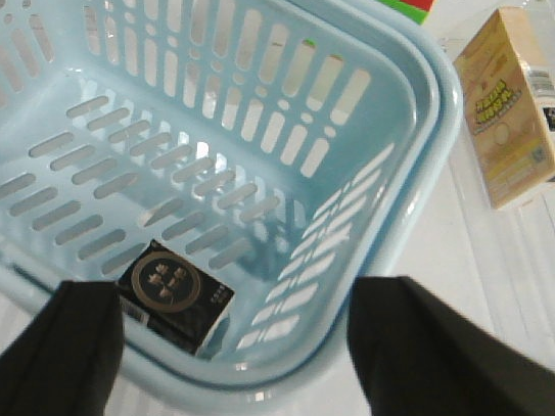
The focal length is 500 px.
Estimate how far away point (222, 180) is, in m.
0.42
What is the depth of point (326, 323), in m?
0.20
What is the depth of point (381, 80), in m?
0.29
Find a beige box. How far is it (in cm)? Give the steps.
Location: (504, 70)
Edges: (489, 18), (533, 196)
Apparent size = sqrt((533 - 489)^2 + (196 - 18)^2) = 183 px
Real size: about 15.6 cm
Depth = focal length * real size / apparent size = 500 * 15.6 / 183 = 42.6 cm
